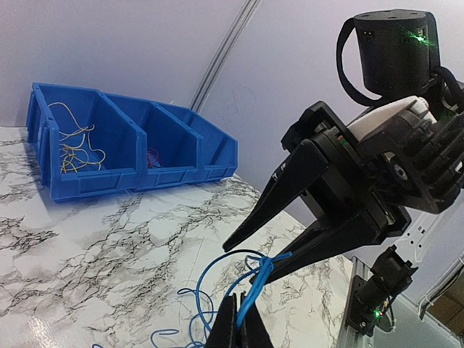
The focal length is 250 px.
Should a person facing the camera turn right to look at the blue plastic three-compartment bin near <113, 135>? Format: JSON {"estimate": "yes"}
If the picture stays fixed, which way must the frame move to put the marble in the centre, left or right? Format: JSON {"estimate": "left"}
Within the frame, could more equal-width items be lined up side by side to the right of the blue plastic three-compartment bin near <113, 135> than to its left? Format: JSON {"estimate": "yes"}
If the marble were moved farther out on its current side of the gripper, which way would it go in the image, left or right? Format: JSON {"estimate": "left"}
